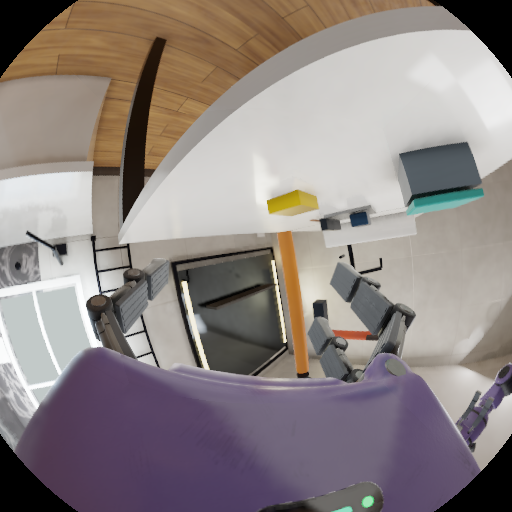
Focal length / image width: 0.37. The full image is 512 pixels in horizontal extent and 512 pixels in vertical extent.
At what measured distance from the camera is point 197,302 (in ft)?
5.302

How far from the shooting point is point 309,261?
2.257 meters

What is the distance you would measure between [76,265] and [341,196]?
1561 mm

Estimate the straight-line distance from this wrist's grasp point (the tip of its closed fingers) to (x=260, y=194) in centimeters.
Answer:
12.4

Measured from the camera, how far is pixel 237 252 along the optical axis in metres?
2.042

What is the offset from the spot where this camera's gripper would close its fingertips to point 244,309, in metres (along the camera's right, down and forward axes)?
(-0.122, 0.570, 1.887)

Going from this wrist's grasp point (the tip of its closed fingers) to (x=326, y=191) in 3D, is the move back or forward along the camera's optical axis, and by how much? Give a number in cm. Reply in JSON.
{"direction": "forward", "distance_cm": 9.4}

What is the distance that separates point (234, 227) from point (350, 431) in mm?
443

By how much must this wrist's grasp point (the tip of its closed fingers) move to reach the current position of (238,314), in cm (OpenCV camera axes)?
(-18.3, 60.7, 181.4)

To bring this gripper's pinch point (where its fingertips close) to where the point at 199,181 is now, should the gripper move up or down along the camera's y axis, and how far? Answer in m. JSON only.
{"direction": "up", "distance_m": 0.089}

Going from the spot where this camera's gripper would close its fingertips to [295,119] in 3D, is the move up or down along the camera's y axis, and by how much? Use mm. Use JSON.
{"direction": "up", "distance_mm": 100}

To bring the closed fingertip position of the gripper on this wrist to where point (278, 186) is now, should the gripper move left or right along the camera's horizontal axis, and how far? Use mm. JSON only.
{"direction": "right", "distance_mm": 31}

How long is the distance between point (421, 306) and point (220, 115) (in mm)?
2271

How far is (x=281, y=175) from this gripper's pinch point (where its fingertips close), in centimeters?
10.8

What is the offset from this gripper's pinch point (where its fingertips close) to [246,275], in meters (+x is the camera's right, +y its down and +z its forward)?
(-0.101, 0.195, 1.972)

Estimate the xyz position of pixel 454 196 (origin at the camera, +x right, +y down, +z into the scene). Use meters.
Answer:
(0.170, -0.051, 0.090)

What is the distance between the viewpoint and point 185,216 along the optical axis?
25.2 cm

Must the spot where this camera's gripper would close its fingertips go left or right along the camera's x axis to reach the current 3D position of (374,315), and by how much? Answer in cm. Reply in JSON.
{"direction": "right", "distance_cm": 7.3}

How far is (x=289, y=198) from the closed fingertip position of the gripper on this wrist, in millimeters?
135

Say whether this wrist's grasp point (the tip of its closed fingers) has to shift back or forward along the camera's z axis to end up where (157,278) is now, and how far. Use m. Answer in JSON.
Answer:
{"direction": "back", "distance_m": 0.028}
